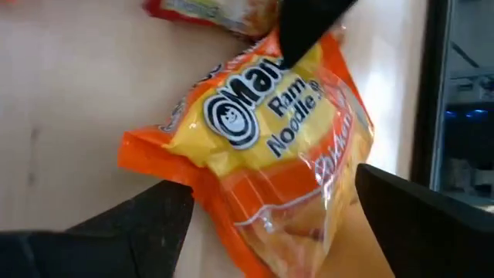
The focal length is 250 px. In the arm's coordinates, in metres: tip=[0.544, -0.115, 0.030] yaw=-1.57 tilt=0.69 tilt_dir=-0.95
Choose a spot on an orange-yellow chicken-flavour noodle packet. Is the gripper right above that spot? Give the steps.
Orange-yellow chicken-flavour noodle packet: at (262, 155)
Where the gripper would land: (271, 181)
Gap right in the picture ~ -0.011 m
Gap up in the picture ~ 0.012 m
Picture right, in the arm's axes = (cos(yaw), sin(yaw)) = (cos(-1.57), sin(-1.57)) = (0.001, -1.000)
Picture up, in the arm's axes = (-sin(yaw), cos(yaw)) = (1.000, 0.001)
Move = gap right * picture right + gap up * picture up = -0.011 * (0.001, -1.000) + 0.012 * (1.000, 0.001) = (0.012, 0.011) m
New position = tip + move = (0.544, -0.115) + (0.012, 0.011) = (0.556, -0.104) m
Distance to move = sqrt(0.012**2 + 0.011**2) = 0.016 m
Lined up (within 0.02 m)? 0.016 < 0.02, so yes
